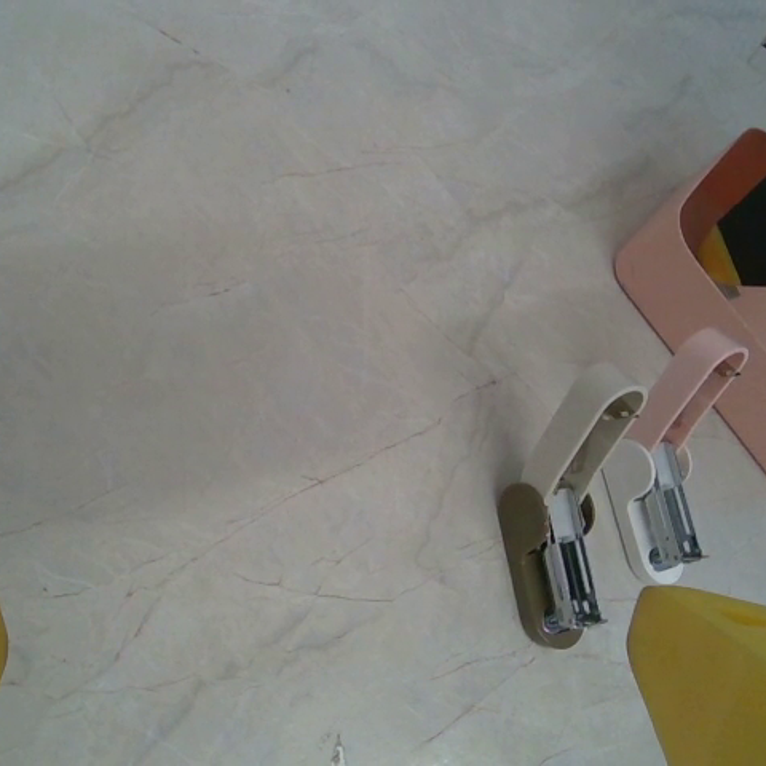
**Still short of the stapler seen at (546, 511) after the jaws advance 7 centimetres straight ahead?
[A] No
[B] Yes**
[B] Yes

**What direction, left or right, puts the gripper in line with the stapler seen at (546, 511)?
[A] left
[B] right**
[B] right

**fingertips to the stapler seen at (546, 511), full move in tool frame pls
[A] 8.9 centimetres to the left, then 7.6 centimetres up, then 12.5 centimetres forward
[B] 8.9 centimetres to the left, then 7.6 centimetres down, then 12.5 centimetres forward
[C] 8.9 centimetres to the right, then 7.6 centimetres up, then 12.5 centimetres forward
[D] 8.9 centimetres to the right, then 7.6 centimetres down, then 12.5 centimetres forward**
[D] 8.9 centimetres to the right, then 7.6 centimetres down, then 12.5 centimetres forward

